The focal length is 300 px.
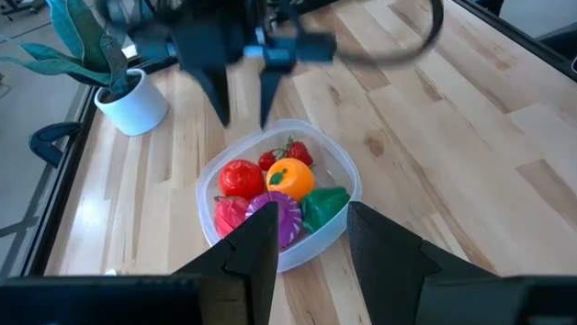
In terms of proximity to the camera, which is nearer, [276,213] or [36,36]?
[276,213]

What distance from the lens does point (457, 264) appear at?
0.203ft

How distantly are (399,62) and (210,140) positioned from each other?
318 millimetres

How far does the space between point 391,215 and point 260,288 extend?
270mm

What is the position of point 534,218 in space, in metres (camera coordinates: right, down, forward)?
(0.231, 0.052, 0.273)

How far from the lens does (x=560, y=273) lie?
0.243 metres

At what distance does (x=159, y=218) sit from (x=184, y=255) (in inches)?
2.97

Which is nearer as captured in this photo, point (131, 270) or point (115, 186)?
point (131, 270)

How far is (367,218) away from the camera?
89 millimetres

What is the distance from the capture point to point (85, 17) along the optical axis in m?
0.378

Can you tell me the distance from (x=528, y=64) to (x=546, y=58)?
0.023 metres

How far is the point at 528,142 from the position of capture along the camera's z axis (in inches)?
12.57

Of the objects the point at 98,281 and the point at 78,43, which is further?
the point at 78,43

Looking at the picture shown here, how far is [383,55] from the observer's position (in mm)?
484

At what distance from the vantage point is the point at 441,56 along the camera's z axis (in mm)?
444

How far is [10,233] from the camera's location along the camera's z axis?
1887 millimetres

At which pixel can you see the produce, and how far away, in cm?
[275, 185], 31.2 cm

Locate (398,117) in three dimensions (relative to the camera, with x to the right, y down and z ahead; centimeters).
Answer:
(14.6, -6.0, 39.4)
